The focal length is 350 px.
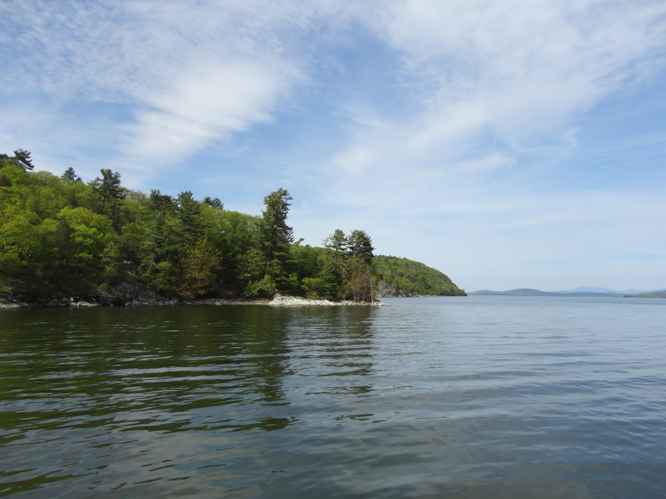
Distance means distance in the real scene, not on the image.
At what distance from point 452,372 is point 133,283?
264 feet

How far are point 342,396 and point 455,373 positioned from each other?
633cm

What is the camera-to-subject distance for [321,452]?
789 centimetres

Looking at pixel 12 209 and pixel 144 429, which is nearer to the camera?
pixel 144 429

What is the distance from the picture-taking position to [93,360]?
17.2 m

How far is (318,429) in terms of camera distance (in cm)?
920

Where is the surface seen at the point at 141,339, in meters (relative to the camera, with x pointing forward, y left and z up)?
(24.34, 13.24, -6.26)

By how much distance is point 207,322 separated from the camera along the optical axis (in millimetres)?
37865

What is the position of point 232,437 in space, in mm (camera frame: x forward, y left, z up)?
(8594, 2439, -4586)

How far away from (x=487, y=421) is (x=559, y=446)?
6.07 ft

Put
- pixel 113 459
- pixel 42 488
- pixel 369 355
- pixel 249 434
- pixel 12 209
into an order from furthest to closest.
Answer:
pixel 12 209, pixel 369 355, pixel 249 434, pixel 113 459, pixel 42 488

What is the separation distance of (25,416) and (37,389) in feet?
10.2

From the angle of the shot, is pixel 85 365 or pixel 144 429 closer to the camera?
pixel 144 429

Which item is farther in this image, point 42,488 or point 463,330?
point 463,330

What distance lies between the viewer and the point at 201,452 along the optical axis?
7823 mm

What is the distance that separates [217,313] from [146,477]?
48.7 metres

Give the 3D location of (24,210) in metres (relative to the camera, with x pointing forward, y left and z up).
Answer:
(65.67, 57.96, 7.15)

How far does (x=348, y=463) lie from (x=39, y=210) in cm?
9022

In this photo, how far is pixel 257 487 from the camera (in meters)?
6.46

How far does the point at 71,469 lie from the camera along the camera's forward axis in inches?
274

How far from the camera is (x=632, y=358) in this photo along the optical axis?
824 inches

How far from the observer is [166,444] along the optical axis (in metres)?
8.24

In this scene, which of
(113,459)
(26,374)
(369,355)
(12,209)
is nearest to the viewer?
(113,459)
